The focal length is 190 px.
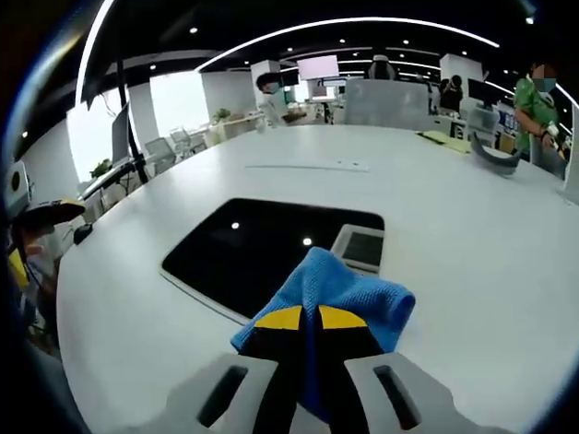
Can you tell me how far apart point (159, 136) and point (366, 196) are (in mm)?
5551

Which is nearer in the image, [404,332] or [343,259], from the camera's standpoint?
[404,332]

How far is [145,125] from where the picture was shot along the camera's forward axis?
3.600 meters

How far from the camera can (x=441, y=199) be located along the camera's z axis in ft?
0.738

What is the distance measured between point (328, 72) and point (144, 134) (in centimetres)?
452.3

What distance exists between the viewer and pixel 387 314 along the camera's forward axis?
88 millimetres

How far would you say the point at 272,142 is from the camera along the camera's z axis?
658 mm

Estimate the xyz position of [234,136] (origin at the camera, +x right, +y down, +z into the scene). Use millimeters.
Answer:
(-1213, -1758, 3918)

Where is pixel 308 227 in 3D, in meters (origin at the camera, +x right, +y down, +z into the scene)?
(0.020, 0.011, 0.210)

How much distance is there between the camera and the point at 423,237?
17.3 cm

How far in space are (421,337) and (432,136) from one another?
708 mm

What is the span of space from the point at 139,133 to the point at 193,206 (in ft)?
17.530

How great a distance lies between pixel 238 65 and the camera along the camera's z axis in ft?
16.387

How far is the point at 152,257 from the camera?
0.210 meters

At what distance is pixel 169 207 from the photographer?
331mm

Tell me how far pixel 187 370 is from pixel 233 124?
446.9 centimetres

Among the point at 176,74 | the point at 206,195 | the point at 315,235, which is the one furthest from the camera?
the point at 176,74

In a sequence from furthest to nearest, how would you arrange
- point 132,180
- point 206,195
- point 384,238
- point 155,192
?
point 132,180
point 155,192
point 206,195
point 384,238

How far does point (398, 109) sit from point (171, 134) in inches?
172.99

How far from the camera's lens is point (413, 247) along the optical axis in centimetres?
16.5

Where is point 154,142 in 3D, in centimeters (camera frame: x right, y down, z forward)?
(-212.7, -117.1, 236.1)

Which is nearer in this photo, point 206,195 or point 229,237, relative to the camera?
point 229,237

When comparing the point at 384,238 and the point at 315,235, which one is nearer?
the point at 384,238
